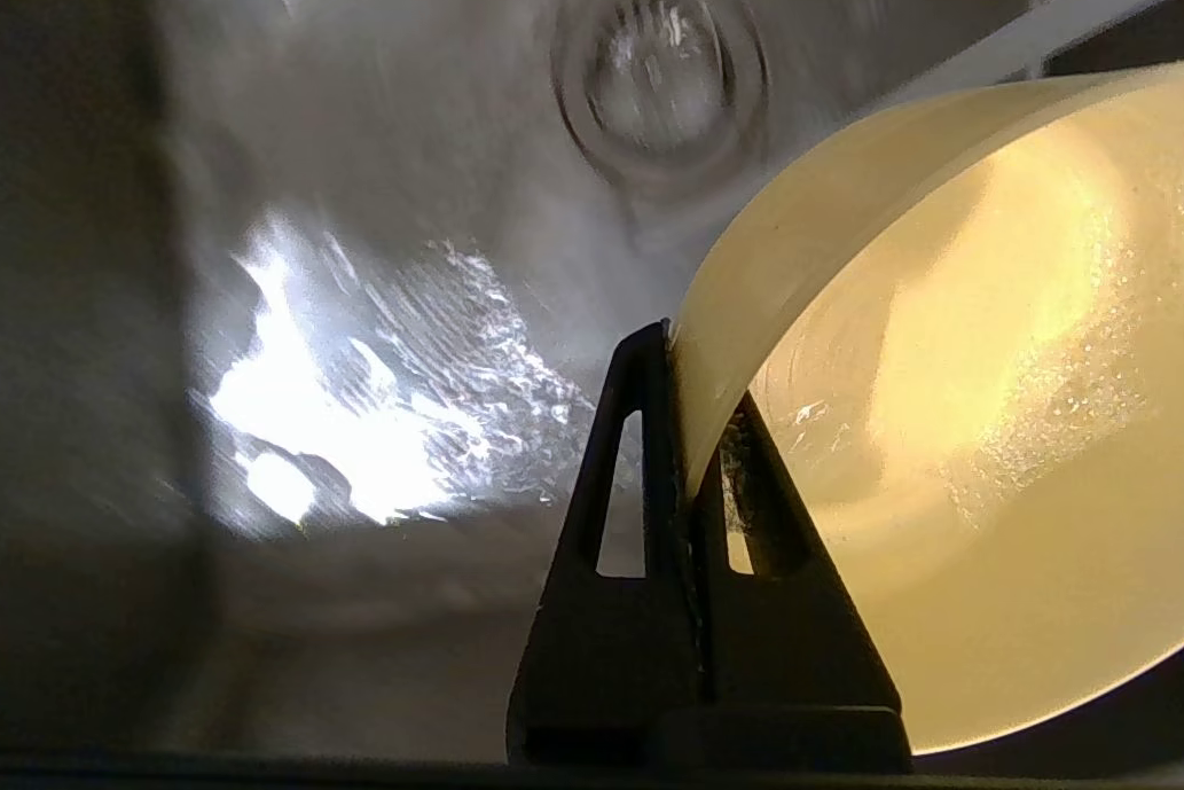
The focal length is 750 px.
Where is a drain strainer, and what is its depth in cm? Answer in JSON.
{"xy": [658, 57], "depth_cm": 38.0}
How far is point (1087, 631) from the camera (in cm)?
15.8
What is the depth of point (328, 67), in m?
0.341
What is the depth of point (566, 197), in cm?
38.0
